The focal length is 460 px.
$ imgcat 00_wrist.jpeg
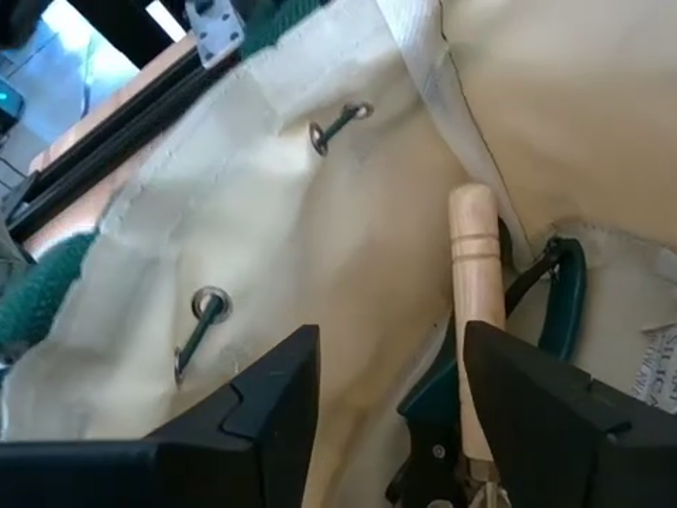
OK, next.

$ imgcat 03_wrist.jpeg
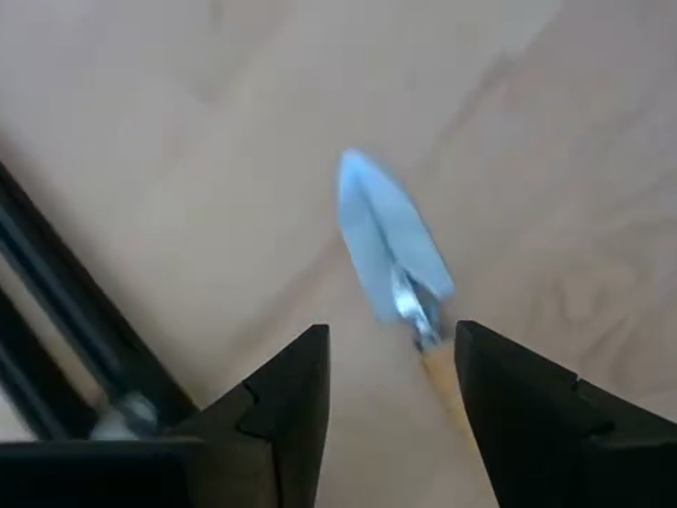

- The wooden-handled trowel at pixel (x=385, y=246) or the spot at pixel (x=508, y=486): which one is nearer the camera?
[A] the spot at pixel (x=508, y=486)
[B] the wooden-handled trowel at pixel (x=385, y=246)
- A
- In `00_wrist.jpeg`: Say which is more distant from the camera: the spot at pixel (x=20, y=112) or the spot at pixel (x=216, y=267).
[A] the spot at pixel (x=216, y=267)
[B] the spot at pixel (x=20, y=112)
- B
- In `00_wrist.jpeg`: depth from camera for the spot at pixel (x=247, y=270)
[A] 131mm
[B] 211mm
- A
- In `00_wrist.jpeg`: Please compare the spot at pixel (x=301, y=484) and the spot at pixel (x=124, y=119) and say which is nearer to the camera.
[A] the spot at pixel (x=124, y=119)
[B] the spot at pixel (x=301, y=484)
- B
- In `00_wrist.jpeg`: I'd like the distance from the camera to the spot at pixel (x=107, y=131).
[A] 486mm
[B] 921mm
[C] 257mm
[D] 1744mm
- A
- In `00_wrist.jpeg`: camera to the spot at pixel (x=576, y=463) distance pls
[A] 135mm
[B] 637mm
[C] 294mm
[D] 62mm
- D
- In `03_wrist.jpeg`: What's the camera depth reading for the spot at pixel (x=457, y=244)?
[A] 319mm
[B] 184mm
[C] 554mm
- B
